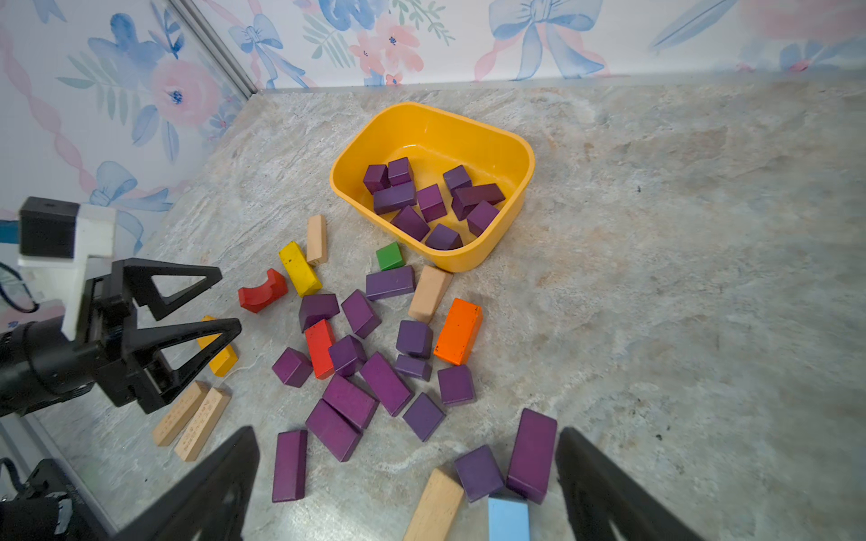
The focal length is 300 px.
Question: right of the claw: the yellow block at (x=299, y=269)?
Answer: No.

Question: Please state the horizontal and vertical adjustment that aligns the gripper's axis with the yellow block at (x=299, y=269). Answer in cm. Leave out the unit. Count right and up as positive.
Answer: -17.0, -10.9

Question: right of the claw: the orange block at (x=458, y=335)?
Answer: Yes.

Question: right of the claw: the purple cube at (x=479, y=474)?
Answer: Yes.

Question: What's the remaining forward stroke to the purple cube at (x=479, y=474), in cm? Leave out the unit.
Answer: 10.0

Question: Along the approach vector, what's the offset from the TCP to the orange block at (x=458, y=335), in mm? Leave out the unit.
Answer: 194

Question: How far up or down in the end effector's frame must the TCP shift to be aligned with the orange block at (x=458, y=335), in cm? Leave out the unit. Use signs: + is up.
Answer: -11.1

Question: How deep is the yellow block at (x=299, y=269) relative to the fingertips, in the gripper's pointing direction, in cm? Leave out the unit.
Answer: 33.4

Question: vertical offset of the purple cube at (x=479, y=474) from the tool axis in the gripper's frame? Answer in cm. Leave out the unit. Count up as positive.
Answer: -17.7

